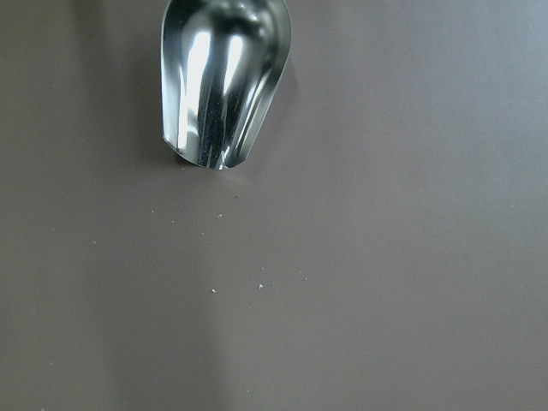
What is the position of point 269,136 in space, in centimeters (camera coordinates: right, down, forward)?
(-0.5, -5.7, 33.4)

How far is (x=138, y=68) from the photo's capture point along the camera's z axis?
33.2 cm

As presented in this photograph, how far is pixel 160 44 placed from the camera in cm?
33.2

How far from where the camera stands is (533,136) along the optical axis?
0.34 meters

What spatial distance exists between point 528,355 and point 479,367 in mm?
43

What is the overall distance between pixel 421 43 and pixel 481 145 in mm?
100

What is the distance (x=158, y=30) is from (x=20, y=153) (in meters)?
0.15

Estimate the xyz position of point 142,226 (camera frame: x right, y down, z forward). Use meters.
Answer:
(-0.111, 0.019, 0.331)

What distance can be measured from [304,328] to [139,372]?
5.57 inches

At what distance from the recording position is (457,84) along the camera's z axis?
1.100 ft

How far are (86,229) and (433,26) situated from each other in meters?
0.34

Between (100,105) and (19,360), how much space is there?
22.3 cm

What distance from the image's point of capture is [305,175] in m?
0.33

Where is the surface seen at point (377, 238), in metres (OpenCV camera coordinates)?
(0.086, 0.029, 0.333)

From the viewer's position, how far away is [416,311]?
0.33 m

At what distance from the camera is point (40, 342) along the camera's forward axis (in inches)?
12.92

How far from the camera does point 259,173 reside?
0.33 m

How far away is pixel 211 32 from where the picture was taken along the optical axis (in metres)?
0.31
